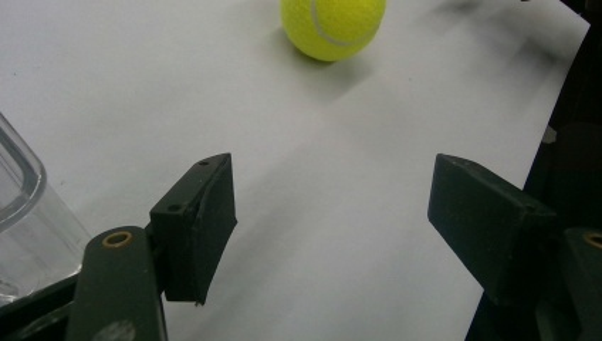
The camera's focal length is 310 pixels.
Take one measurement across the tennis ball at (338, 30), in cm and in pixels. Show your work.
Real size ≈ 5.6 cm
Opposite edges: (286, 30), (376, 30)
Size in pixels = 376 - 286 = 90 px
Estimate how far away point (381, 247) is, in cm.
16.6
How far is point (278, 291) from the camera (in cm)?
14.0
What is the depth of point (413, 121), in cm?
22.0
